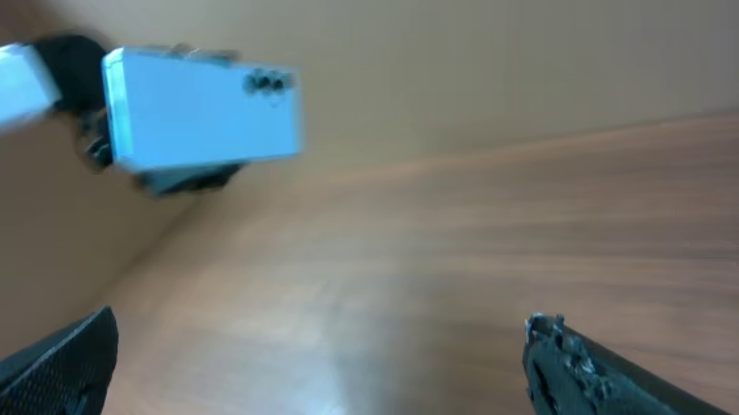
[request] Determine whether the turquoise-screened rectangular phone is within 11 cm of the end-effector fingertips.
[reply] No.
